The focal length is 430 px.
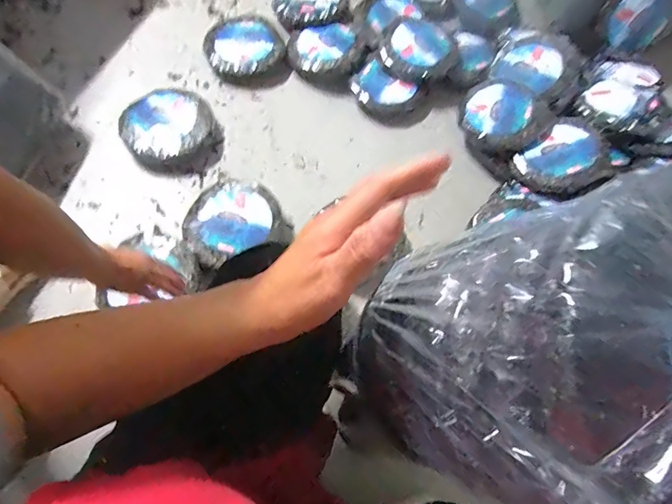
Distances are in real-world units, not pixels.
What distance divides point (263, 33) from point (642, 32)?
3.349 ft

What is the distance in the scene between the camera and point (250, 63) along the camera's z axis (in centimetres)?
113.0

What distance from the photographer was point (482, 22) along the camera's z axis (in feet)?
4.358

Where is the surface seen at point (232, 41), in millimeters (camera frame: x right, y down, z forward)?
(-279, -567, 1156)

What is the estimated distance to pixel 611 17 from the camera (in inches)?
45.00

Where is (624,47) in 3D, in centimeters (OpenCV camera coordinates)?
(79.7, -56.4, 118.4)

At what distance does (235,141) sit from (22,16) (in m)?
0.777

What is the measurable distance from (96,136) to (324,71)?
1.997 ft

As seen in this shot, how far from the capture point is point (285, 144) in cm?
108.7

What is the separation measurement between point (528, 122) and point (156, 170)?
2.900ft

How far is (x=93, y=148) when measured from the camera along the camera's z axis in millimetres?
1041

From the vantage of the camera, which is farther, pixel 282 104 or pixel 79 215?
pixel 282 104

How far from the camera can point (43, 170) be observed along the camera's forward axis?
994 mm

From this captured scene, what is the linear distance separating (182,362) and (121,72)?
110.9 centimetres

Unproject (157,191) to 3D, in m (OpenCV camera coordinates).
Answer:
(-0.419, -0.141, 1.006)

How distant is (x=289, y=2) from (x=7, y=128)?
77.1 cm

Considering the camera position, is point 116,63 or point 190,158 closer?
point 190,158

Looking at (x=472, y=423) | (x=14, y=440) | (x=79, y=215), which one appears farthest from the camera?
(x=79, y=215)

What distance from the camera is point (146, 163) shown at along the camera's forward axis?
3.322 ft

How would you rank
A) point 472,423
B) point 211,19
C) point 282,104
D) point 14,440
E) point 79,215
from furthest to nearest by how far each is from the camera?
point 211,19 → point 282,104 → point 79,215 → point 14,440 → point 472,423

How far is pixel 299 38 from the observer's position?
1.174 metres

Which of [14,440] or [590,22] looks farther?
[590,22]

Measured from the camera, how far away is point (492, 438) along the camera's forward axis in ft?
0.800
